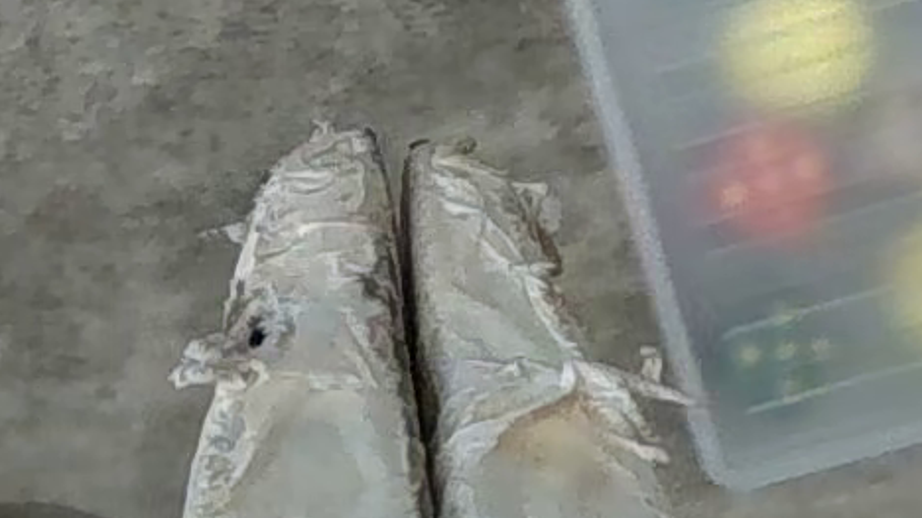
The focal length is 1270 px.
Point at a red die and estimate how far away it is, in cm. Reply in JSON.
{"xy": [763, 186], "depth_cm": 54.5}
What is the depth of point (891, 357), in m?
0.541
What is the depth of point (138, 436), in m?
0.616
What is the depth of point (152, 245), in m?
0.615
